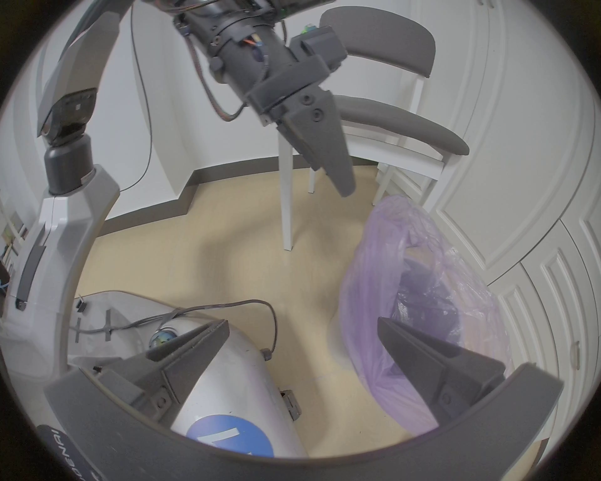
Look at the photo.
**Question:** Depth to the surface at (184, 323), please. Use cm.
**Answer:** 17.0

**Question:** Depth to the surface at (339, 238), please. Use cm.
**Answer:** 60.9

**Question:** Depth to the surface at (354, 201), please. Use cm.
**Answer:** 76.2

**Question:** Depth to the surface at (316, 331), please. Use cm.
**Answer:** 39.7

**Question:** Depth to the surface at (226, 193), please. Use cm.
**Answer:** 78.6

